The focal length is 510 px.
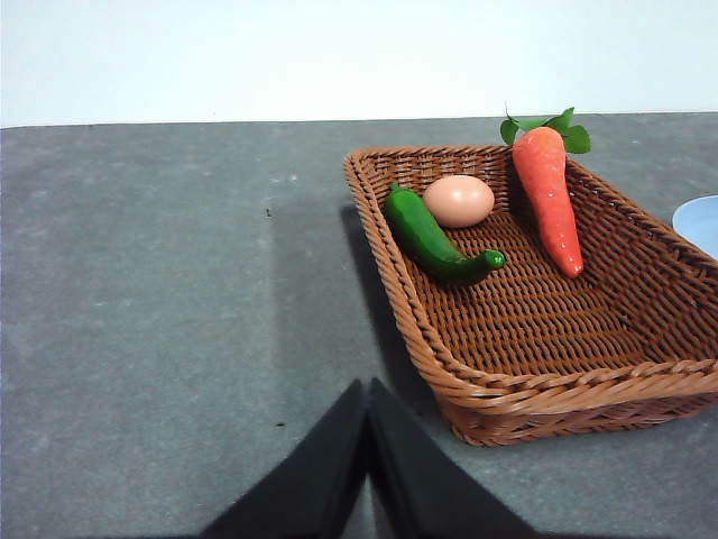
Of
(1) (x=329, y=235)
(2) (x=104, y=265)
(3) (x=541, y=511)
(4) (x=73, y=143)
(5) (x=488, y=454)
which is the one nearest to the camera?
(3) (x=541, y=511)

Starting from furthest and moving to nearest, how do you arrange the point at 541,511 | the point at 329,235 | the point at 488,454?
1. the point at 329,235
2. the point at 488,454
3. the point at 541,511

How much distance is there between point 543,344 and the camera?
0.315m

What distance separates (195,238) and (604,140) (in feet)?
1.816

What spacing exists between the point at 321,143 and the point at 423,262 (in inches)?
13.68

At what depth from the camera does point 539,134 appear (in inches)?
16.83

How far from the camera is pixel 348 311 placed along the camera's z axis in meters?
0.357

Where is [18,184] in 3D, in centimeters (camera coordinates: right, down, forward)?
(-35.4, -8.7, 51.9)

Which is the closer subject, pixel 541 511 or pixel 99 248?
pixel 541 511

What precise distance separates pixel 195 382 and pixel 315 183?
11.72 inches

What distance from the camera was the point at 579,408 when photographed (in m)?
0.209

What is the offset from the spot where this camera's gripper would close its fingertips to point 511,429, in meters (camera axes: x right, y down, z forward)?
(0.066, 0.045, 0.116)

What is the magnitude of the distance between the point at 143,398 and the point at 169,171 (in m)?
0.340

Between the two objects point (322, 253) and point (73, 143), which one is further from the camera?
point (73, 143)

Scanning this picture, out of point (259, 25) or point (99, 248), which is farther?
point (259, 25)

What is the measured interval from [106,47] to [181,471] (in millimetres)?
580

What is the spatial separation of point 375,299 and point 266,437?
13.6 cm

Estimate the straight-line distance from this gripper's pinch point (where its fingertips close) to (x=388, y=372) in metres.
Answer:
0.187

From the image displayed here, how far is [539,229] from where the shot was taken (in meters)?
0.398

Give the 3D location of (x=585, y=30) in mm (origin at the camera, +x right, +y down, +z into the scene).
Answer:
(310, -341, 730)

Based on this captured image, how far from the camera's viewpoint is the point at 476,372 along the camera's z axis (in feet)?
0.696

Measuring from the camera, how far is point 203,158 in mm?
593

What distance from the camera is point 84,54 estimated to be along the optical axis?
0.629 m

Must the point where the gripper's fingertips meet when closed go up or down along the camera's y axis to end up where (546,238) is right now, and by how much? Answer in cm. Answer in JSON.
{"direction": "up", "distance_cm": 5.3}

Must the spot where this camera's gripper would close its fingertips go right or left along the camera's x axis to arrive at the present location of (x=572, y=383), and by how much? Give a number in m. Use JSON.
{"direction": "right", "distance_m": 0.084}

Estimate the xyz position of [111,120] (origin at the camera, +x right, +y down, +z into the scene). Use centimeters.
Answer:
(-34.0, -19.9, 68.2)

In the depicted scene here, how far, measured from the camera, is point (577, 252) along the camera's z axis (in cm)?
37.1
